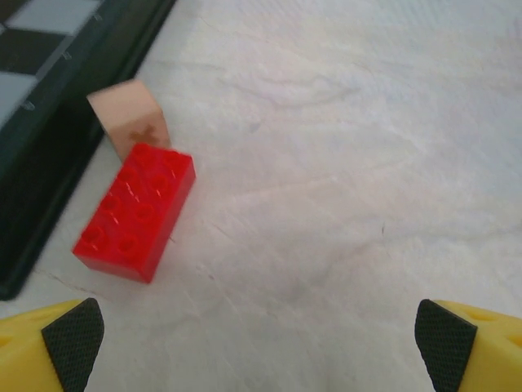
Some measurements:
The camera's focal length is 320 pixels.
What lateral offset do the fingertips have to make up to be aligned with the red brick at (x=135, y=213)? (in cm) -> 5.5 centimetres left
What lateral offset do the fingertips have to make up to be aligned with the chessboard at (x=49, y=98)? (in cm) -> 10.0 centimetres left
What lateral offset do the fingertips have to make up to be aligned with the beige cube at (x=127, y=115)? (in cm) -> 6.6 centimetres left
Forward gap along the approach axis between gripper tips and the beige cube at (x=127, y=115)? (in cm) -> 9.6 centimetres
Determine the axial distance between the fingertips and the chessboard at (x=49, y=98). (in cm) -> 9.0 centimetres
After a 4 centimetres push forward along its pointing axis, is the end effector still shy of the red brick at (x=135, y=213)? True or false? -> true
